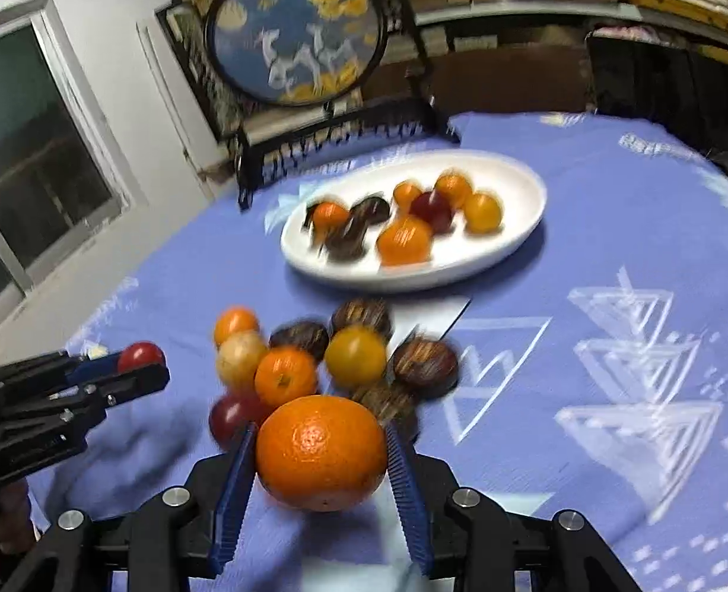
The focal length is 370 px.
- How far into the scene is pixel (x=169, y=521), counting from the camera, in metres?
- 0.059 m
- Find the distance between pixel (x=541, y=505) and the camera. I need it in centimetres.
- 13.0 cm
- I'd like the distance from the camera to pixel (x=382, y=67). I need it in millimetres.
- 1178 mm
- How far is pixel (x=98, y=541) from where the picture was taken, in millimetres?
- 52 mm
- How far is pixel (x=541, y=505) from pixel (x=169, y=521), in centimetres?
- 14.9 cm
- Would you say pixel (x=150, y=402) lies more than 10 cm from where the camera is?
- yes
